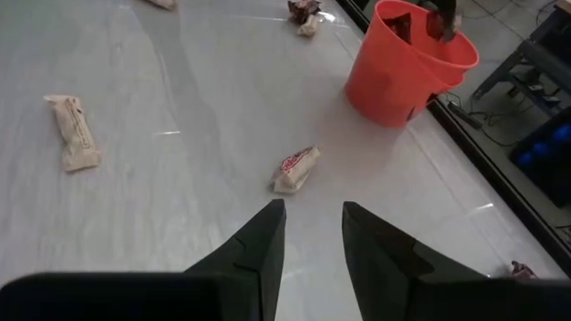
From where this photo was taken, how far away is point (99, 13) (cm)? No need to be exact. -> 37cm.
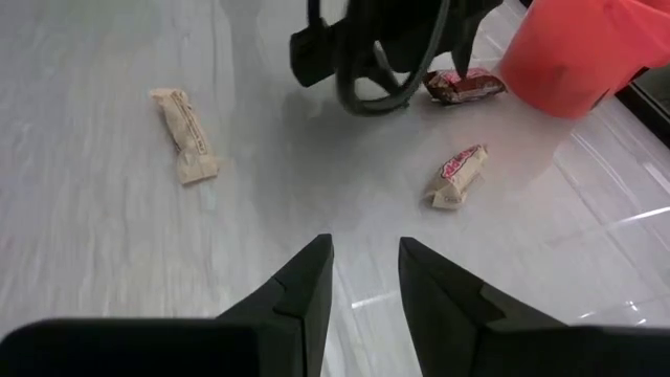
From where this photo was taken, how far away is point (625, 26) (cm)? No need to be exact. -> 26cm.
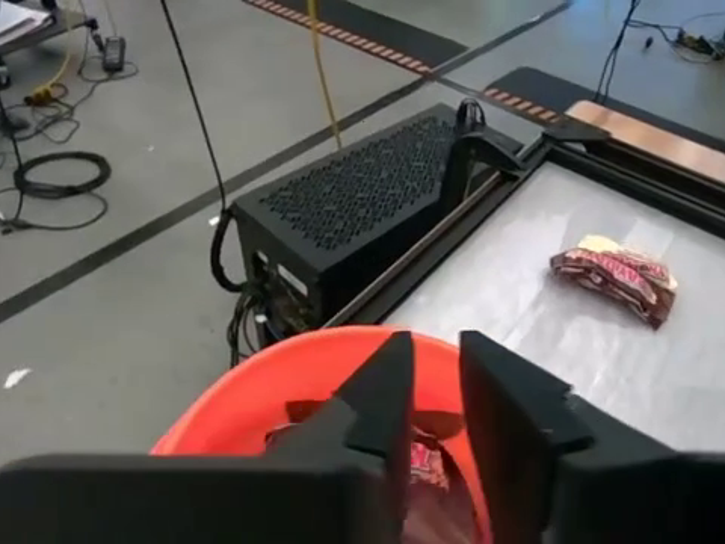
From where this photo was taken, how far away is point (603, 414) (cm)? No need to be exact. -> 7cm.
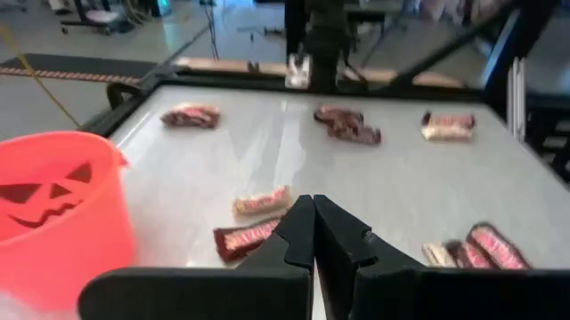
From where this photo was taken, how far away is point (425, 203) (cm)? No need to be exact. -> 41cm.
